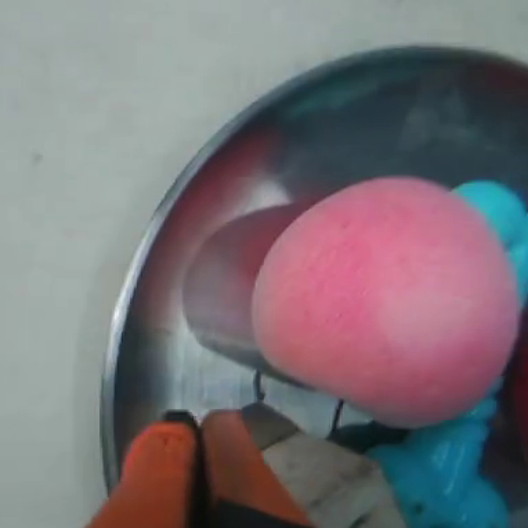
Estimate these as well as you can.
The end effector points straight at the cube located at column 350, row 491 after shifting 4 centimeters to the right and 5 centimeters down.
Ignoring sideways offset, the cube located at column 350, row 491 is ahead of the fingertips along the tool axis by 6 centimeters.
